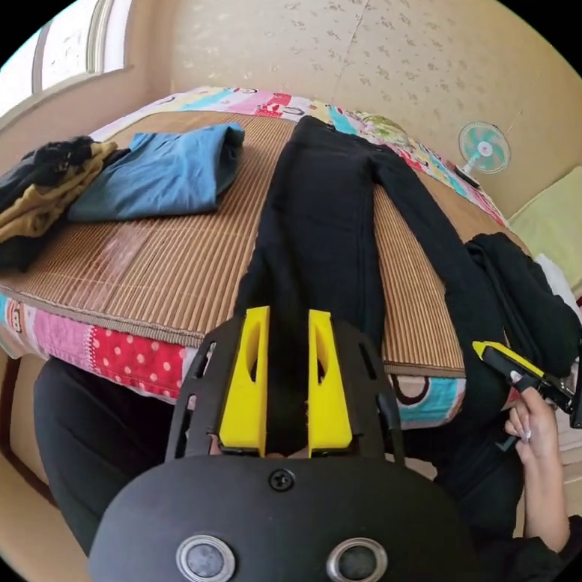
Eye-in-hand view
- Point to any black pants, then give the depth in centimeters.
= (326,226), 32.1 cm
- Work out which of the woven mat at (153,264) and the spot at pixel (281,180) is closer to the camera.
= woven mat at (153,264)
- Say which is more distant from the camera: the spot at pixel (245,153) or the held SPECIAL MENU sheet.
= not found
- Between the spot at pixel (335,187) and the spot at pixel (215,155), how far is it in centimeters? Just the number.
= 22.2
